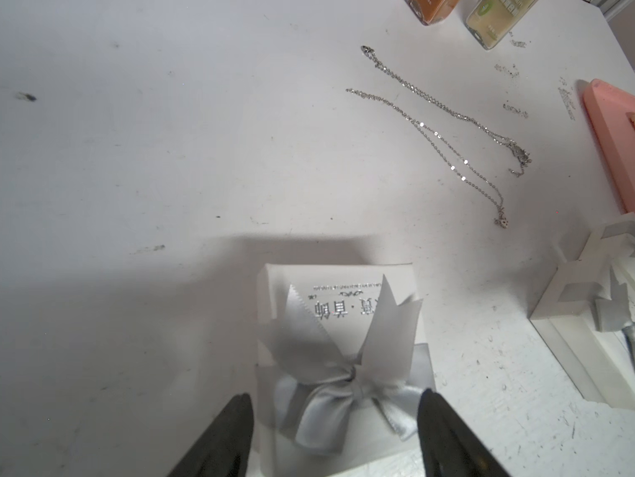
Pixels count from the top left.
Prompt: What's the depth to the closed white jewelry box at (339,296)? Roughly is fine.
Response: 5in.

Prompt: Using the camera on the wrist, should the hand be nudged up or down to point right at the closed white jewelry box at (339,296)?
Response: Up.

